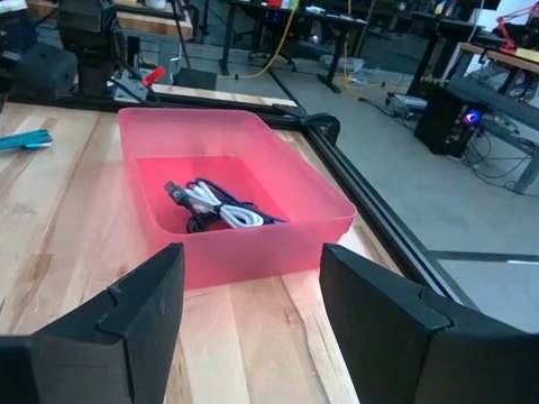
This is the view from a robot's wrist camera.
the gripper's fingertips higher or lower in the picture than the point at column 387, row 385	higher
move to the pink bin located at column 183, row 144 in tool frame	left 7 cm, down 5 cm, forward 41 cm
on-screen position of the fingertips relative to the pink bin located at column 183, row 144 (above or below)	below
